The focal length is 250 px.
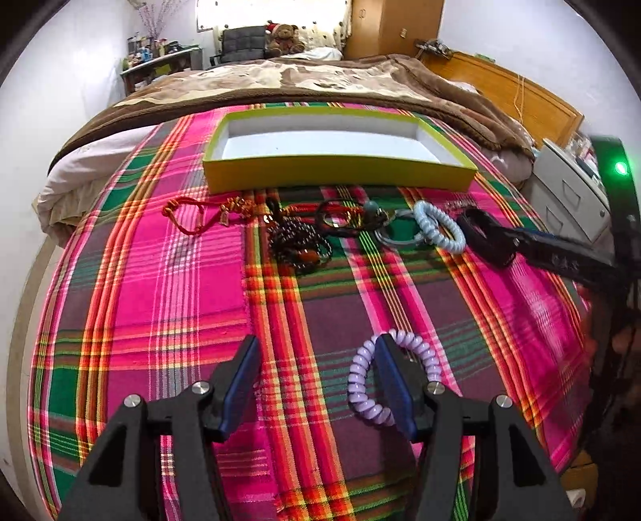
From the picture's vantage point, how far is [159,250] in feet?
0.513

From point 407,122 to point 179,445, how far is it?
407mm

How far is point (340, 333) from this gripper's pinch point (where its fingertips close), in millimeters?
14

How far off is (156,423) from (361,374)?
0.310 ft

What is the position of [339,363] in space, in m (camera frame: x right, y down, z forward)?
(0.012, 0.046, 0.123)

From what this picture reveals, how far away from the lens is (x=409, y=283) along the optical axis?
0.156 metres

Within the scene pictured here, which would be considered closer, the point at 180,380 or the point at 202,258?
the point at 180,380

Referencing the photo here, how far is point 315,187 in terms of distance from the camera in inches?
8.16

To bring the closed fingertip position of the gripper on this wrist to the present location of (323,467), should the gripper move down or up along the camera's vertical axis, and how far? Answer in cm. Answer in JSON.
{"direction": "down", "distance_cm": 5.4}

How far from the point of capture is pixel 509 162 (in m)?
0.585

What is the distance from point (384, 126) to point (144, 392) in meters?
0.391

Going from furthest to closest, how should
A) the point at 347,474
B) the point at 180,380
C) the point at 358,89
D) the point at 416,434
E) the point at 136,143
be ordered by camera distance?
1. the point at 358,89
2. the point at 136,143
3. the point at 180,380
4. the point at 347,474
5. the point at 416,434

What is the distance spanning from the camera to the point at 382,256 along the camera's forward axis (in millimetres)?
168

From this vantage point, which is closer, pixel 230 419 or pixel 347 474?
pixel 230 419

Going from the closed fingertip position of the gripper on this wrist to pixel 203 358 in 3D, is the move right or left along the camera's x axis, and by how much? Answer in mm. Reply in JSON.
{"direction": "left", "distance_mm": 60}

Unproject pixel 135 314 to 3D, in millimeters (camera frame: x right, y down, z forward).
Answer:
(-116, 25, 126)

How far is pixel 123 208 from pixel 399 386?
26.4 cm

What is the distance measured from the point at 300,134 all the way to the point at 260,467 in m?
0.324

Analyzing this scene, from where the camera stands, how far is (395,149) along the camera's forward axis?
27.3 centimetres

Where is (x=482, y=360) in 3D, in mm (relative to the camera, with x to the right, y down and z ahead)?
(105, 54, 124)

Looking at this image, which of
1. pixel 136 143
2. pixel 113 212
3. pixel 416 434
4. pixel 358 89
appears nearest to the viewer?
pixel 416 434

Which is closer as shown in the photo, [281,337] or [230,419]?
[230,419]

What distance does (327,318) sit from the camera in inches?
5.42

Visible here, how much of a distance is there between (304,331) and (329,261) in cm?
5.1

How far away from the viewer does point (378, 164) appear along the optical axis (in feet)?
0.642

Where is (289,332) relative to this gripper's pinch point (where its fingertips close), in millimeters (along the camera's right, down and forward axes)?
(-15, -4, 0)

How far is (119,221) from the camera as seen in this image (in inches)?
6.72
